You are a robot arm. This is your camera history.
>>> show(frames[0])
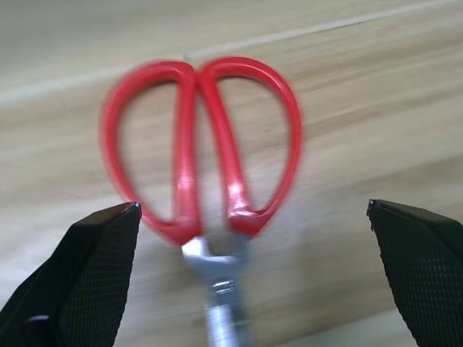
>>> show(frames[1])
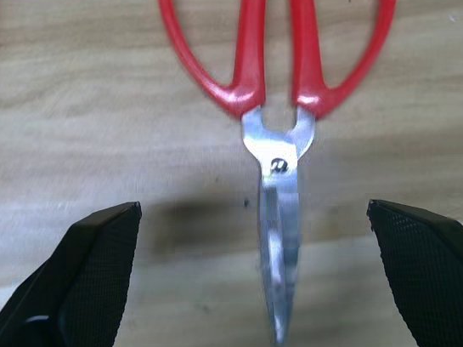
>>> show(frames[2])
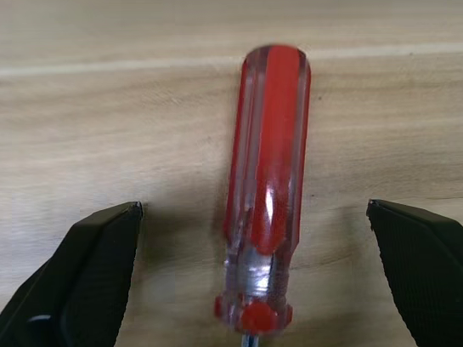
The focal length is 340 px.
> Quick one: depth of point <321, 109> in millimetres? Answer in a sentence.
In camera coordinates, point <321, 109> has a depth of 119 millimetres.
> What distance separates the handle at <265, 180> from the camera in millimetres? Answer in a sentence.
The camera's distance to the handle at <265, 180> comes out to 96 millimetres.
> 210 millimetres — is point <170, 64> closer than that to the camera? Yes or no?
yes
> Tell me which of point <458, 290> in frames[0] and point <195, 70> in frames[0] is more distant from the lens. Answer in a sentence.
Of point <458, 290> in frames[0] and point <195, 70> in frames[0], the more distant from the viewpoint is point <195, 70> in frames[0].
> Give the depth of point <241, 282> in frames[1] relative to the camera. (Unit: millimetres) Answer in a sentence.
Seen from the camera, point <241, 282> in frames[1] lies at a depth of 123 millimetres.
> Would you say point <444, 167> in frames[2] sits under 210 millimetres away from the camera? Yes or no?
yes
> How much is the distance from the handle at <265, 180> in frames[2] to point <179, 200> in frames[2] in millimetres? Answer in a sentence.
A string stretched from the handle at <265, 180> in frames[2] to point <179, 200> in frames[2] would measure 30 millimetres.
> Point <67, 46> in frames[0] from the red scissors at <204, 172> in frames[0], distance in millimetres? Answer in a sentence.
Going straight from point <67, 46> in frames[0] to the red scissors at <204, 172> in frames[0] covers 97 millimetres.
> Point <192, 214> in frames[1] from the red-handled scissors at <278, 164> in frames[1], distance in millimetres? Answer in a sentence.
The straight-line distance between point <192, 214> in frames[1] and the red-handled scissors at <278, 164> in frames[1] is 36 millimetres.
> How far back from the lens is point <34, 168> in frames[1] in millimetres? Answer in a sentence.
From where the picture was taken, point <34, 168> in frames[1] is about 121 millimetres away.
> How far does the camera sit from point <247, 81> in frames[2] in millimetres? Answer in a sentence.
The camera sees point <247, 81> in frames[2] at a depth of 106 millimetres.
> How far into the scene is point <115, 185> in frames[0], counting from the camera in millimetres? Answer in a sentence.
Relative to the camera, point <115, 185> in frames[0] sits at a depth of 151 millimetres.
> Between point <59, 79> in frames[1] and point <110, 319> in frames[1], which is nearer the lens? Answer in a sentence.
In the comparison between point <110, 319> in frames[1] and point <59, 79> in frames[1], the closer to the camera is point <110, 319> in frames[1].
